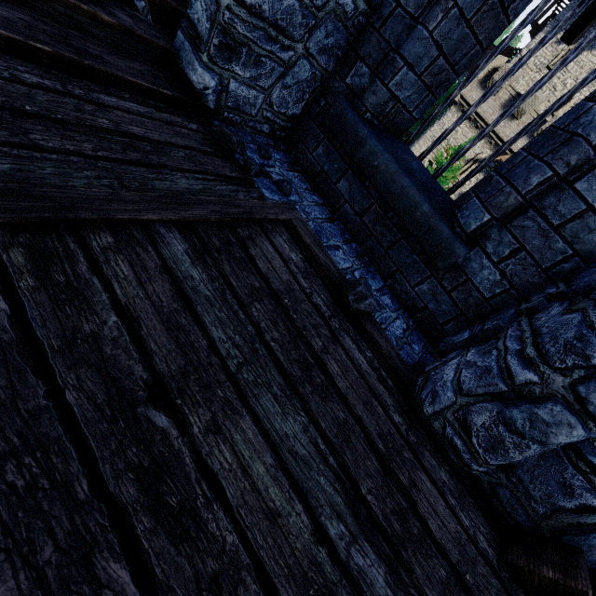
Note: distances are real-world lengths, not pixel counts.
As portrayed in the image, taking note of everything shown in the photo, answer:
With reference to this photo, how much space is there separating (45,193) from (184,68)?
189cm

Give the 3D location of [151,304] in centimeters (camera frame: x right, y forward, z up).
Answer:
(-62, 126, -3)

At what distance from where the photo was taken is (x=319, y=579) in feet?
3.54

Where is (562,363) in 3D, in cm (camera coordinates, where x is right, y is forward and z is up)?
(126, 142, -31)

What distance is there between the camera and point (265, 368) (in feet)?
4.76

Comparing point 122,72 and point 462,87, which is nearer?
point 122,72

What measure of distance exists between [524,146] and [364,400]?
2.57 metres

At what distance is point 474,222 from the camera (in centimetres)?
251

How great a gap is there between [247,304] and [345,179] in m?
2.15

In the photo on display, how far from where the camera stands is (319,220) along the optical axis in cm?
297

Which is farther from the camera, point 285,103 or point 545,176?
point 285,103

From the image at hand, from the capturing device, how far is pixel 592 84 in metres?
26.4

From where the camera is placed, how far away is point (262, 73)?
2.55m

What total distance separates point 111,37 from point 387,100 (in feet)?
7.87

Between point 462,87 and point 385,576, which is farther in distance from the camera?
point 462,87

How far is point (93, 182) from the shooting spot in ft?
4.99

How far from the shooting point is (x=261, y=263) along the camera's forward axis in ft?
6.19

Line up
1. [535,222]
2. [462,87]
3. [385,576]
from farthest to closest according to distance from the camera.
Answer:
[462,87] → [535,222] → [385,576]

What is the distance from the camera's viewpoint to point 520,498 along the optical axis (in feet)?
6.21

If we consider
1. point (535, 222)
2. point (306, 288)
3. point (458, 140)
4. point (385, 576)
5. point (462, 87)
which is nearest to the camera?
point (385, 576)

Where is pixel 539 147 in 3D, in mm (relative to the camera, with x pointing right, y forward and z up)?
(1923, 2371, 1197)

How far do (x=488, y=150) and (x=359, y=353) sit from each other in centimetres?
3347

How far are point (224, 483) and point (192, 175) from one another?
1.89m
